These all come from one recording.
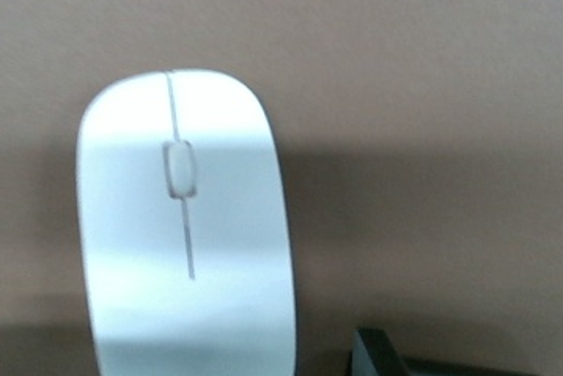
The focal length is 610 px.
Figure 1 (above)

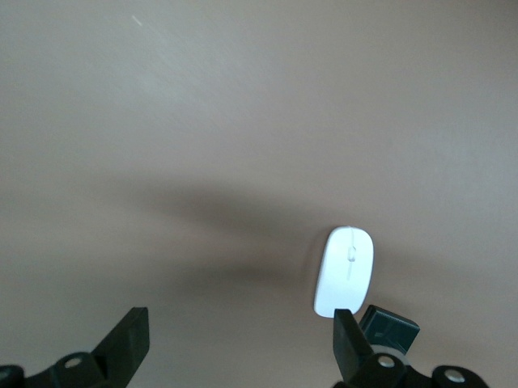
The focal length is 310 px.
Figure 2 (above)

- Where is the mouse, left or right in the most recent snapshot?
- right
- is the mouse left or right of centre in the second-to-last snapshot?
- left
